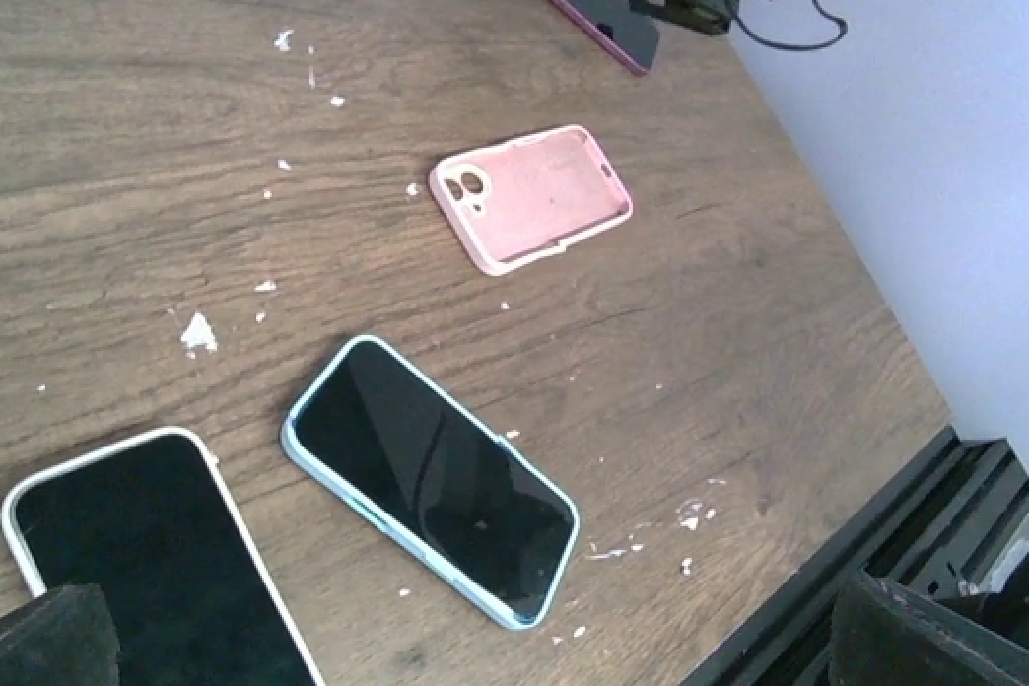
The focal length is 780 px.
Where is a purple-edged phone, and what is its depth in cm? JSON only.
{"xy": [627, 34], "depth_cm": 63.6}
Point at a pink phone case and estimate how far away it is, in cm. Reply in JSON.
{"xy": [523, 198], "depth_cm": 49.1}
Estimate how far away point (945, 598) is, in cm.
54.3
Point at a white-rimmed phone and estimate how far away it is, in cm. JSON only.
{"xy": [444, 483], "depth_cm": 36.6}
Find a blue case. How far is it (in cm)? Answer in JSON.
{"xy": [298, 454], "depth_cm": 33.5}
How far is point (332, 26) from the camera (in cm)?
46.7
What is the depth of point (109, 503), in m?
0.284
